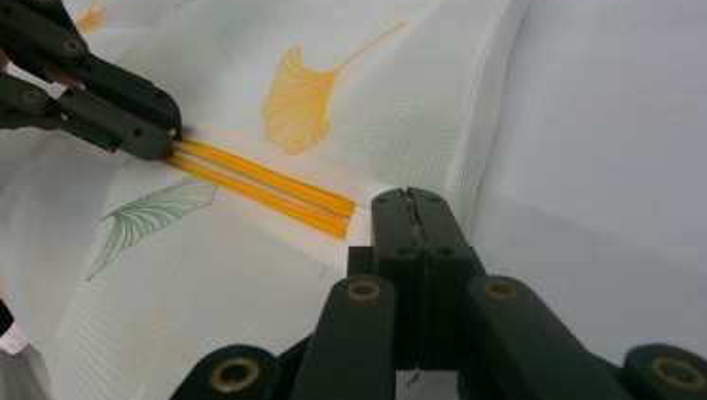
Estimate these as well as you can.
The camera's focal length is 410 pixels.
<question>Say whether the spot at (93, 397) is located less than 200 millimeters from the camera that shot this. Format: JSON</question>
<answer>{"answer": true}</answer>
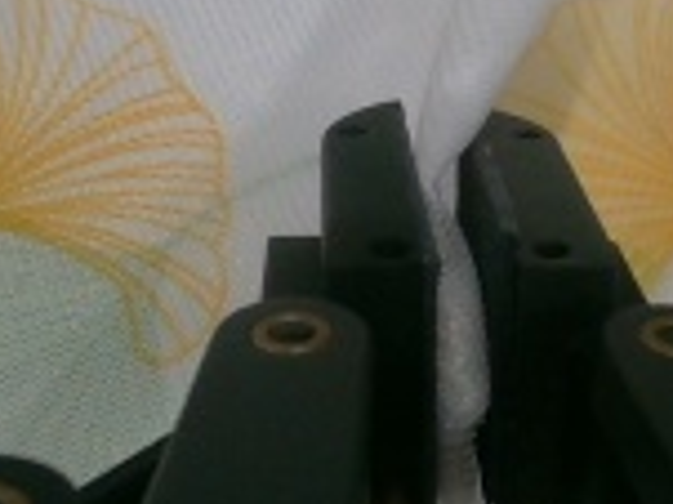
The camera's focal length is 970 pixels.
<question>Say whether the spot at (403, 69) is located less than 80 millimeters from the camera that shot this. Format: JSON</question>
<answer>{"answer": false}</answer>
